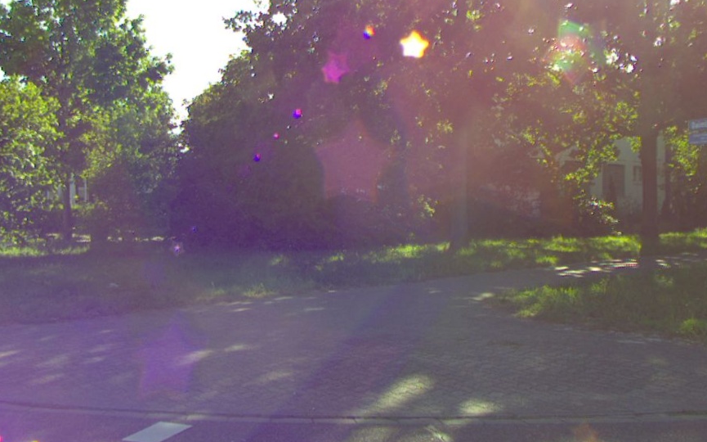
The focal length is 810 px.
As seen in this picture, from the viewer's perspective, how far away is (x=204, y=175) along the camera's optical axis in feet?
68.2

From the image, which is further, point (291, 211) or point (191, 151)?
point (191, 151)

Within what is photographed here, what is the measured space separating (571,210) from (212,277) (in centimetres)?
2225

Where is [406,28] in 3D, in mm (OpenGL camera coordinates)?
(1144, 4218, -18856)

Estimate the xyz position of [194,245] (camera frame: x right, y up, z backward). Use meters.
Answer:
(-4.09, -0.62, -20.60)

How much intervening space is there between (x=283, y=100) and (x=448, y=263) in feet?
20.8

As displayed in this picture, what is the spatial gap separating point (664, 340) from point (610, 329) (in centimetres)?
62

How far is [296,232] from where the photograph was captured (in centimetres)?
2121

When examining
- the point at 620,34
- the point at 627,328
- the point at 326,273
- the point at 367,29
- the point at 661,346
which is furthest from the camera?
the point at 620,34

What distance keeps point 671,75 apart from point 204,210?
36.6ft

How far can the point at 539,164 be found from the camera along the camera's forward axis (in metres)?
36.2

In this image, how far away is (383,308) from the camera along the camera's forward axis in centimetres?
1100

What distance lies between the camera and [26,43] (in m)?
23.2

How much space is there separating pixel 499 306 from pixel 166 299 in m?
4.64

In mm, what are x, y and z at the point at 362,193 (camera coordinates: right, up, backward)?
(187, 764, -23843)

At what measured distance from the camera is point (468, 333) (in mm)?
9199

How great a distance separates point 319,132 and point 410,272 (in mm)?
8340

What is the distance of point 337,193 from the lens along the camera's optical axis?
2375 cm

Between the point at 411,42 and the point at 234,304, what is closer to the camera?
the point at 234,304

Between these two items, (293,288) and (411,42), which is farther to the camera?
(411,42)

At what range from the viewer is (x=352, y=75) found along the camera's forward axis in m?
20.7

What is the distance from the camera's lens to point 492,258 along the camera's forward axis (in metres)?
18.8

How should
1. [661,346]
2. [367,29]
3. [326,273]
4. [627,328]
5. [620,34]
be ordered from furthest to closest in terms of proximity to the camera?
[620,34] → [367,29] → [326,273] → [627,328] → [661,346]
